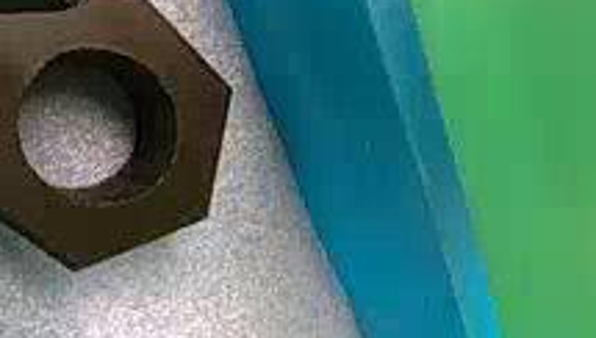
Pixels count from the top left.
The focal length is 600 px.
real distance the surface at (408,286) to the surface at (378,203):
4.2 cm
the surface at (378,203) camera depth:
25.4 cm
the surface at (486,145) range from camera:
39.1 cm
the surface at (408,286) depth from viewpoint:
26.3 cm
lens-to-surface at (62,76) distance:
24.9 cm
